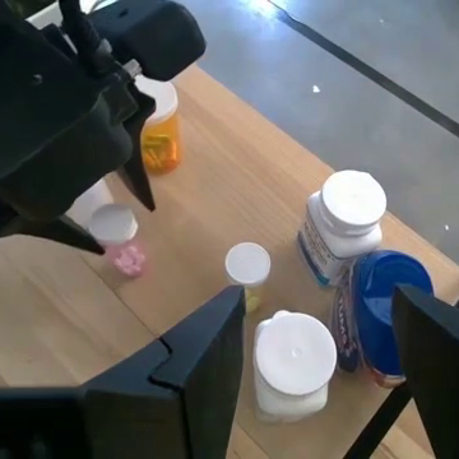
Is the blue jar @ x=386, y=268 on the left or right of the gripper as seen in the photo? Right.
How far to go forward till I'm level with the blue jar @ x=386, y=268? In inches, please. Approx. 3.9 inches.
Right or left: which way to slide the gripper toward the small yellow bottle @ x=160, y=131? Left.
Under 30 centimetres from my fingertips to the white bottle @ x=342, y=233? Yes.
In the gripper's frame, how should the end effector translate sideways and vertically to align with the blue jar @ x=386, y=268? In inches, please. Right by 1.7 inches, down by 1.5 inches.
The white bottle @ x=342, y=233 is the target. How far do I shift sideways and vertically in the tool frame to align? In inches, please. Right by 0.9 inches, down by 1.3 inches.
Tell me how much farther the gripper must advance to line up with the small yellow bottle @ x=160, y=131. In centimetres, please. Approx. 20.9 centimetres.
